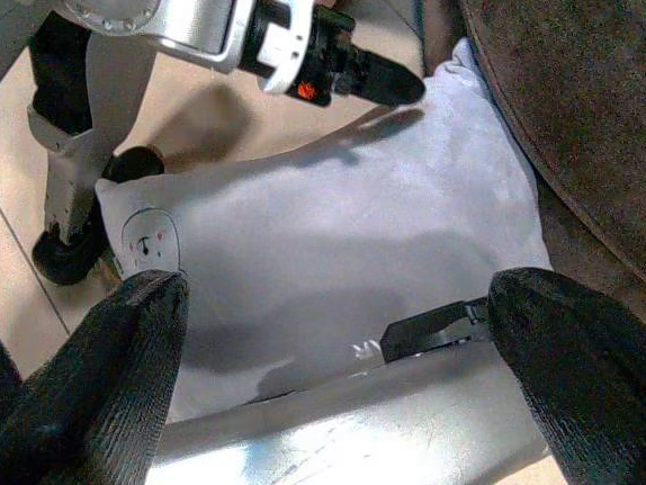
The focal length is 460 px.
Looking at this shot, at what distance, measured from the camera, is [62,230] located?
523 millimetres

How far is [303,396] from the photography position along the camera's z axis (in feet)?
0.557

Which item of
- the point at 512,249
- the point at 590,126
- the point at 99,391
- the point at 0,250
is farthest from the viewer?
the point at 0,250

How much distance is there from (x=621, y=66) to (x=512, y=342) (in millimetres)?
222

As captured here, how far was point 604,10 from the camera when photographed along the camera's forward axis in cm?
24.0

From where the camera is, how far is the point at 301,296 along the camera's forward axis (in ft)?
1.224

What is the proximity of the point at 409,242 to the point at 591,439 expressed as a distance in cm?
30.1

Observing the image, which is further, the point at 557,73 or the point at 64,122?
the point at 64,122

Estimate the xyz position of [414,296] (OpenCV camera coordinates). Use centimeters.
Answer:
(7.3, 4.3, 36.2)

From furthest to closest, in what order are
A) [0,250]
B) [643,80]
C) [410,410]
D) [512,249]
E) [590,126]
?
[0,250] > [512,249] > [590,126] > [643,80] > [410,410]

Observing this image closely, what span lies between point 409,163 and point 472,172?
51 millimetres

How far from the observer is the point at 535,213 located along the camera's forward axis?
366 millimetres

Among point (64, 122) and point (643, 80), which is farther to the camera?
point (64, 122)

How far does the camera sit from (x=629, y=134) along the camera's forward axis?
10.28 inches

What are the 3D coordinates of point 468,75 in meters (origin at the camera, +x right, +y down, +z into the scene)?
(0.125, -0.143, 0.392)

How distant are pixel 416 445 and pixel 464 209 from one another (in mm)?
242

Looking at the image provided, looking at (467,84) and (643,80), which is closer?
(643,80)

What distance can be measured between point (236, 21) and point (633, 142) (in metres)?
0.240

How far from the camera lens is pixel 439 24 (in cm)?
50.2

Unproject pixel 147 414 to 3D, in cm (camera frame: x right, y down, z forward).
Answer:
(-3.1, 3.0, 7.8)

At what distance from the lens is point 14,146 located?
24.45 inches

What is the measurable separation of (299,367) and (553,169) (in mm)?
255

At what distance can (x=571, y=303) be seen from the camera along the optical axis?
78mm
